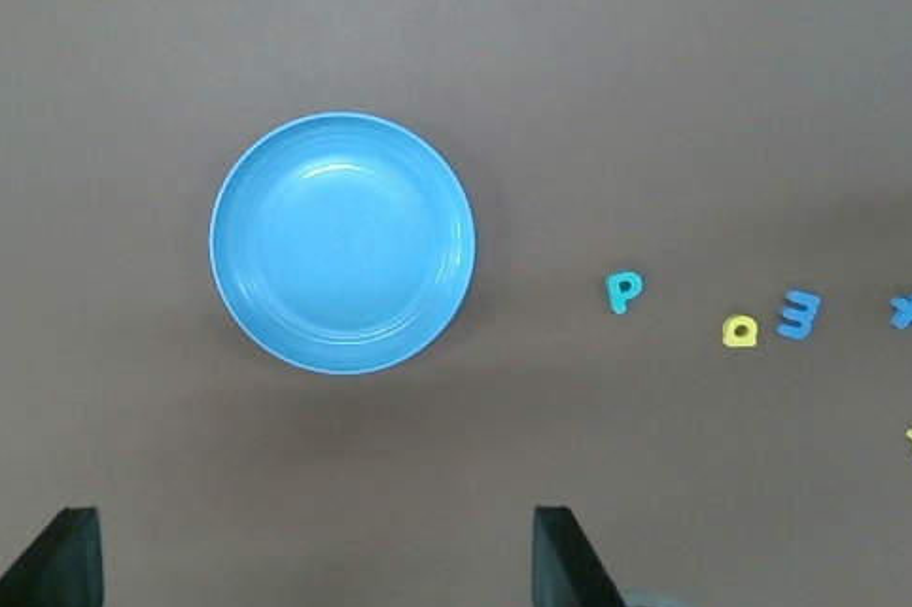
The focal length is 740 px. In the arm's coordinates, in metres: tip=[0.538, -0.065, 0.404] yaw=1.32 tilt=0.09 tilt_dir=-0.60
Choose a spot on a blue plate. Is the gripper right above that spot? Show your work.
Blue plate: at (341, 242)
Where the gripper would land: (369, 235)
Offset right in the picture ≈ -0.021 m
Offset up in the picture ≈ -0.005 m
Picture right, in the arm's axes = (cos(yaw), sin(yaw)) = (cos(1.32), sin(1.32)) = (0.248, 0.969)
Picture up, in the arm's axes = (-sin(yaw), cos(yaw)) = (-0.969, 0.248)
Move = offset right × picture right + offset up × picture up = -0.021 × (0.248, 0.969) + (-0.005) × (-0.969, 0.248) = (0.000, -0.022) m
New position = tip + move = (0.538, -0.065) + (0.000, -0.022) = (0.538, -0.087) m
Length of the move = √(0.000² + (-0.022)²) = 0.022 m
Lined up (within 0.02 m)? 0.022 ≥ 0.02, so no
